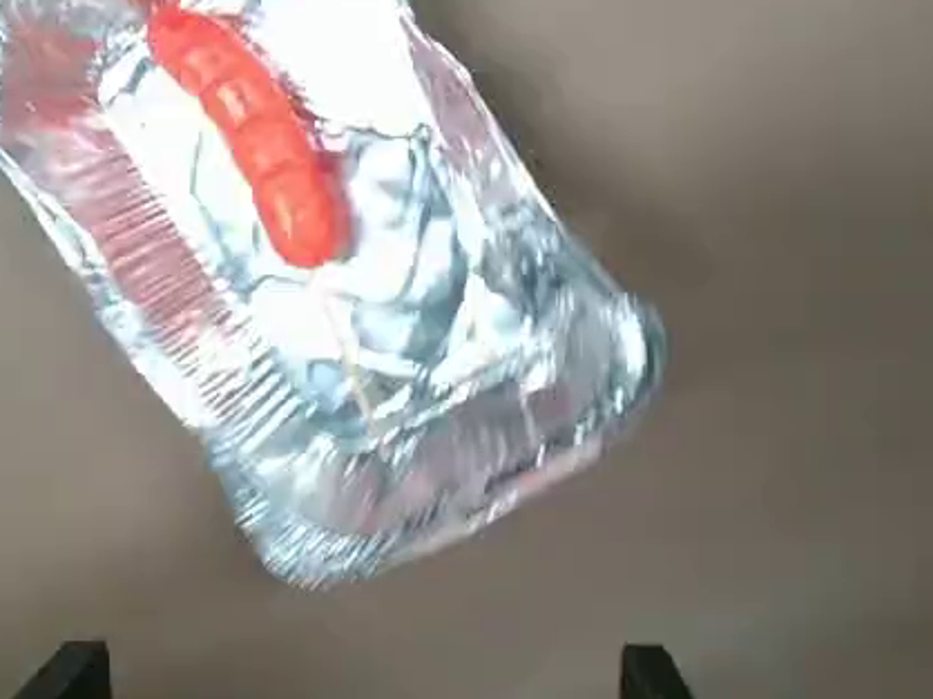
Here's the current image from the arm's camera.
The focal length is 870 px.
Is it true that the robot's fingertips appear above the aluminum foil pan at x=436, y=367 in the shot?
No.
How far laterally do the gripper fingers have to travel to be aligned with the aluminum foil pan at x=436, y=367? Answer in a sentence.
For the fingers to line up with the aluminum foil pan, the hand should shift 1.3 cm to the right.
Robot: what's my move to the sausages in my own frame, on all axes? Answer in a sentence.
The TCP reaches the sausages after a tool-frame translation of 5.3 cm to the left, 11.6 cm up and 15.8 cm forward.
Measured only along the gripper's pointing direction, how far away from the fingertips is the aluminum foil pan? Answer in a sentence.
The forward distance from the fingertips along the approach axis to the aluminum foil pan is 17.1 cm.
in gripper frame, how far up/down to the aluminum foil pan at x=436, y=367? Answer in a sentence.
In the gripper's frame, the vertical correction needed to align with the aluminum foil pan at x=436, y=367 is 3.3 cm up.
